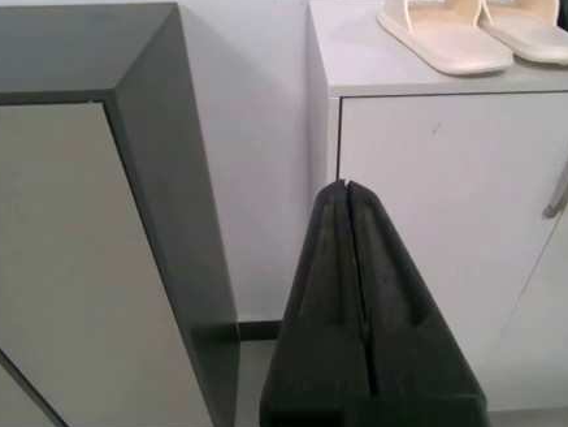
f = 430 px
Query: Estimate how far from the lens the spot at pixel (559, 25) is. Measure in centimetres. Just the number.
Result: 48
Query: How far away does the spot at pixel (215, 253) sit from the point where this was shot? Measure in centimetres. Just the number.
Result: 72
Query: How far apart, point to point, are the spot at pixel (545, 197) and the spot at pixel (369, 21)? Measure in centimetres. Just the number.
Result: 28
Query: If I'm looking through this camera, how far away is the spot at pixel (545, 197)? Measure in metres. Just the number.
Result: 0.45
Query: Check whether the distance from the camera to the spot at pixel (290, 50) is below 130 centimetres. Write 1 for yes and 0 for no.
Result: 1
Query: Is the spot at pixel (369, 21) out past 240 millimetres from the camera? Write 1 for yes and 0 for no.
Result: 1
